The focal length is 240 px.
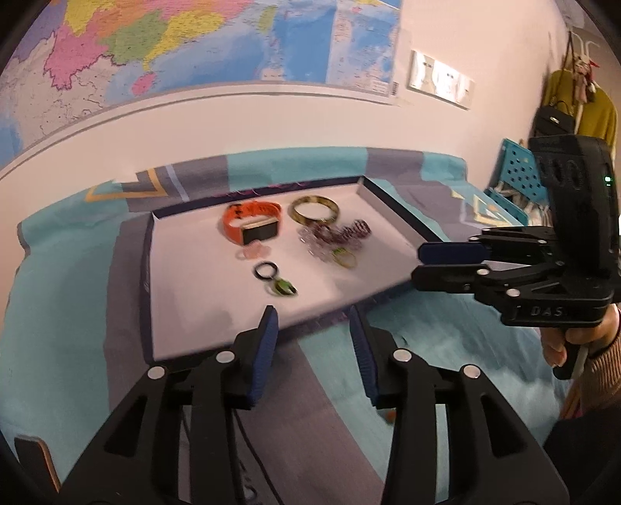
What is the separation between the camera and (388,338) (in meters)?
0.091

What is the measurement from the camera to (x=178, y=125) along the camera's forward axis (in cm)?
26.6

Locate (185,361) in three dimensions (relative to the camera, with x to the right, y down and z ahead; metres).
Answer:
(-0.082, 0.071, 0.126)

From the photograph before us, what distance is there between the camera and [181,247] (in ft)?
0.751

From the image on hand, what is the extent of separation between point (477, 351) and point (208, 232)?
309mm

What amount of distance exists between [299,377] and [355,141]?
399 millimetres

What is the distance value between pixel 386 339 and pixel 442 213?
13.10 inches

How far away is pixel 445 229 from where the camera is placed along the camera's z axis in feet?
1.033

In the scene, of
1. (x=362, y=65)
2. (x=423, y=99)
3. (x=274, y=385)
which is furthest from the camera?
(x=423, y=99)

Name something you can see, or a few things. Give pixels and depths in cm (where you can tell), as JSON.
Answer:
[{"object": "blue perforated basket", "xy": [516, 175]}, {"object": "yellow-green bangle", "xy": [314, 210]}, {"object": "yellow-green ring", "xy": [344, 258]}, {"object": "purple beaded bracelet", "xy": [344, 233]}, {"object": "shallow tray", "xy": [194, 280], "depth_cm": 20.2}, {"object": "orange watch", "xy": [252, 223], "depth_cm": 23.4}]

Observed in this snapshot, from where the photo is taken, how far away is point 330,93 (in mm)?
329

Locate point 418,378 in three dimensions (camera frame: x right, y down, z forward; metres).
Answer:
(0.034, 0.041, 0.063)

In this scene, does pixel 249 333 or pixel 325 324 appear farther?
pixel 325 324

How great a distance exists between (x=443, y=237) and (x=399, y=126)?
10.55 inches

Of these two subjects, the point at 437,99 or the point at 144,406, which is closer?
the point at 144,406

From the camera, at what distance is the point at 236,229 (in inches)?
9.05

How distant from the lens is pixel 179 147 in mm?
286

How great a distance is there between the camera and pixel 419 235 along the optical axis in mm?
270
